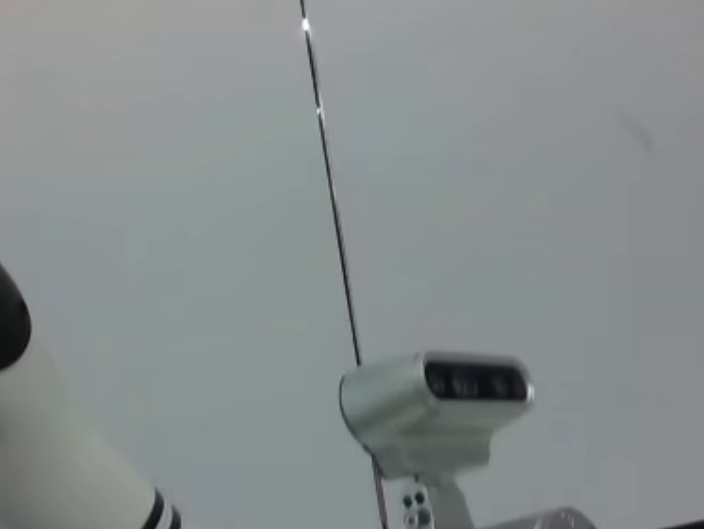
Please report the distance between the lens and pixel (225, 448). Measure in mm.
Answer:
about 833 millimetres
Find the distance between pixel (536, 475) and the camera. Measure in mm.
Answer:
about 852 millimetres
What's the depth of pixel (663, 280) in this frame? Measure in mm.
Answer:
about 875 millimetres
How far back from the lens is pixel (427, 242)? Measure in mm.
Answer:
about 865 millimetres
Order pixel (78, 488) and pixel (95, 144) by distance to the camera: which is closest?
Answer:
pixel (78, 488)
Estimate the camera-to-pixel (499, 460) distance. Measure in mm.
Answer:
about 851 millimetres
